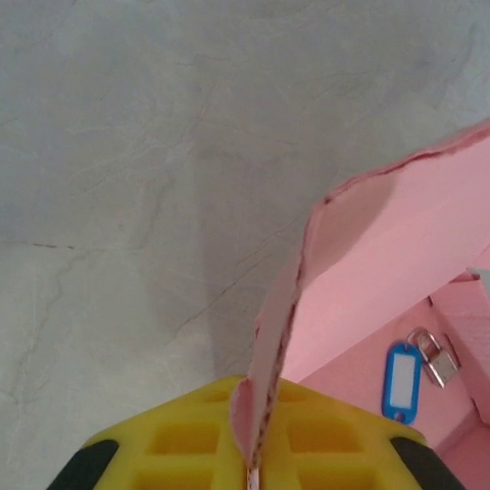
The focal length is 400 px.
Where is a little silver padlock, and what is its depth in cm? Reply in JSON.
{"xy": [441, 366], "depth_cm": 24.6}
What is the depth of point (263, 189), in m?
0.23
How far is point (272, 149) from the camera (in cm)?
23.2
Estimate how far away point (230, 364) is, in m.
0.21
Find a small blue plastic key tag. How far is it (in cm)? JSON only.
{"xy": [402, 361], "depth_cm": 23.9}
